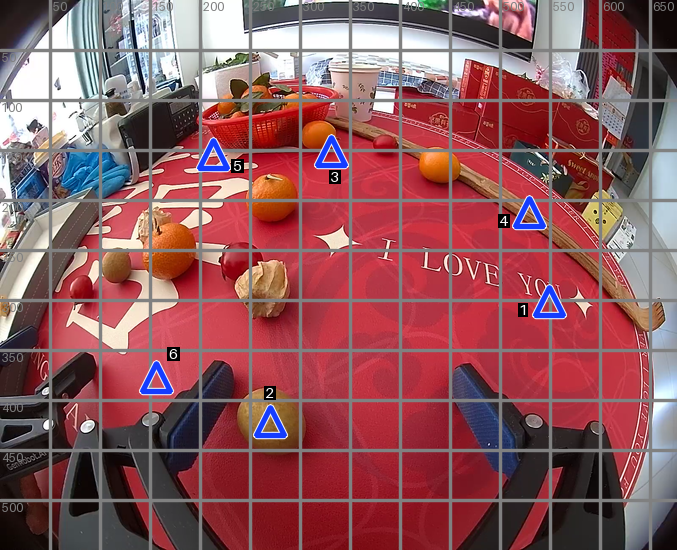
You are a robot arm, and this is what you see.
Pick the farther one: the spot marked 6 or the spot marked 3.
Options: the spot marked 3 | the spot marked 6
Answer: the spot marked 3
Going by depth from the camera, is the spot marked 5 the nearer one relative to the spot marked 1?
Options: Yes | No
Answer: No
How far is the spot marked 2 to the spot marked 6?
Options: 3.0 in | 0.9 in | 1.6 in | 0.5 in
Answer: 3.0 in
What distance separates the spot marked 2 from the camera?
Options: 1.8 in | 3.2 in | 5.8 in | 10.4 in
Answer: 3.2 in
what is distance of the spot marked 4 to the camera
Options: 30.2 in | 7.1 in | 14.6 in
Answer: 7.1 in
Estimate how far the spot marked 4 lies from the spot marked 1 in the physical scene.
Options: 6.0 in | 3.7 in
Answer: 3.7 in
